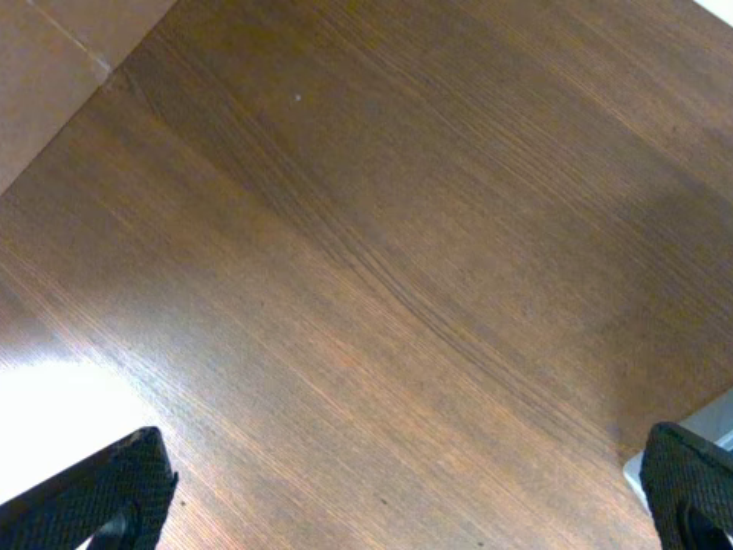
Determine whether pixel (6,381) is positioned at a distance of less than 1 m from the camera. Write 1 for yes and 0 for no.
1
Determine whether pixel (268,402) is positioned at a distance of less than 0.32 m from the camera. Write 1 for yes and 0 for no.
0
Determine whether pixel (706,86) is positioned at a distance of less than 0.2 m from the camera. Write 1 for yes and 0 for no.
0
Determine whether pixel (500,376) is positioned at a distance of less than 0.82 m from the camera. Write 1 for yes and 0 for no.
1
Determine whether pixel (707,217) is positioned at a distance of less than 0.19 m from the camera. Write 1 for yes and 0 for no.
0
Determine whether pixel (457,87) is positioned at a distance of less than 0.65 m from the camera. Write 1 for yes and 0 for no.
1
